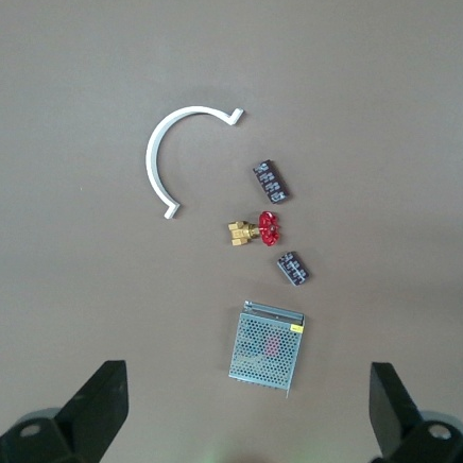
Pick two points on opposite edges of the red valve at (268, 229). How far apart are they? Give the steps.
True span ≈ 5.0 cm
Edge pixels: (268, 211), (268, 245)
Span in pixels = 245 - 211 = 34 px
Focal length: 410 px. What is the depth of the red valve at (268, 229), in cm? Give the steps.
Distance = focal length · true span / span in pixels = 410 · 5.0 / 34 = 60.3 cm
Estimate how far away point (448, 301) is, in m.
0.64
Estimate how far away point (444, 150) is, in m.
0.60
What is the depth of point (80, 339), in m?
0.70
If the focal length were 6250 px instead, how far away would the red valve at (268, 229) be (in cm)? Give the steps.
Distance = focal length · true span / span in pixels = 6250 · 5.0 / 34 = 919.1 cm
